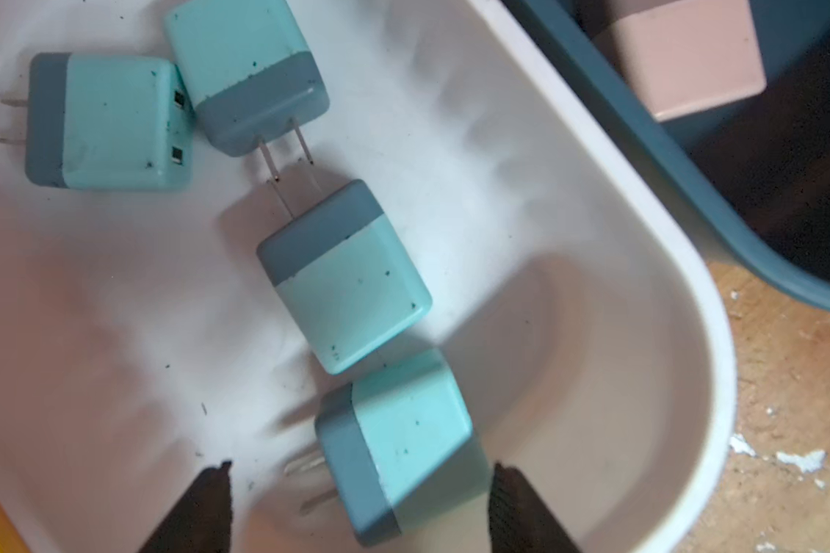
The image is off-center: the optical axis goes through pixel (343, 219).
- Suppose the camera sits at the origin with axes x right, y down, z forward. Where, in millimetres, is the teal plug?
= [15, 66, 151]
